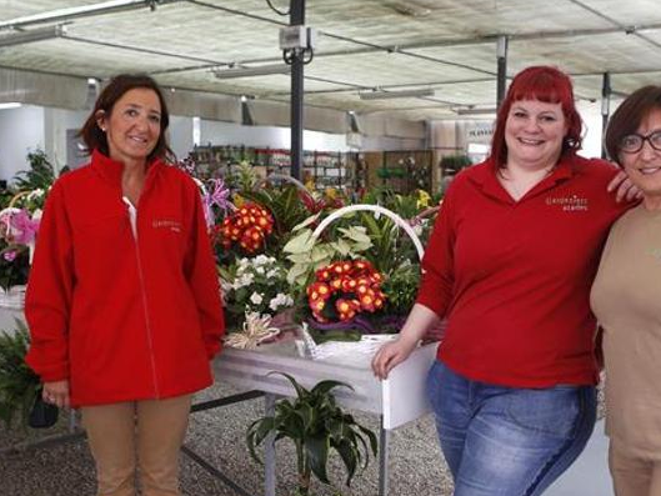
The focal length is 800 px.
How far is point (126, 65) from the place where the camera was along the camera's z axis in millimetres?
12062

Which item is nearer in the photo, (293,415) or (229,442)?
(293,415)

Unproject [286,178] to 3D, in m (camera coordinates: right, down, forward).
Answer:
(-0.17, -0.28, 3.18)

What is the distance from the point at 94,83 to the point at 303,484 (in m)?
12.0

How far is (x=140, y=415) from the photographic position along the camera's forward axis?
6.81ft

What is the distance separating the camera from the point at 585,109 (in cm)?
1876

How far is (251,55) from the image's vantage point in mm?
11244

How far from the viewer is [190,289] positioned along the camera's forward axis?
2.14 meters

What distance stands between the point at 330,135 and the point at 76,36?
11574 millimetres

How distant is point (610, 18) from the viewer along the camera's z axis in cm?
842

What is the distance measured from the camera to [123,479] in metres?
2.06

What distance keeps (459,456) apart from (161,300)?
816mm

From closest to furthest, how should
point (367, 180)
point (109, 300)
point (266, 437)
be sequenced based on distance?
1. point (109, 300)
2. point (266, 437)
3. point (367, 180)

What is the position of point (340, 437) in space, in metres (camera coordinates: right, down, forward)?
(0.03, 0.48, 2.01)

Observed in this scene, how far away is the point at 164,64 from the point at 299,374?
10582 mm

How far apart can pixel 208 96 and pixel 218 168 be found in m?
10.0

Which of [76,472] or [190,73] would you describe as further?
[190,73]

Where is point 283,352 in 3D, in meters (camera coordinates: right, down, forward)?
(-0.13, 0.29, 2.23)

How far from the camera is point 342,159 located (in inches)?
790

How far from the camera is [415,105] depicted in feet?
57.9

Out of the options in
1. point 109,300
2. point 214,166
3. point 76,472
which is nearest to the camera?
point 109,300

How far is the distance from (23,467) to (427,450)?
1853 millimetres

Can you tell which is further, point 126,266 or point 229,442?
point 229,442
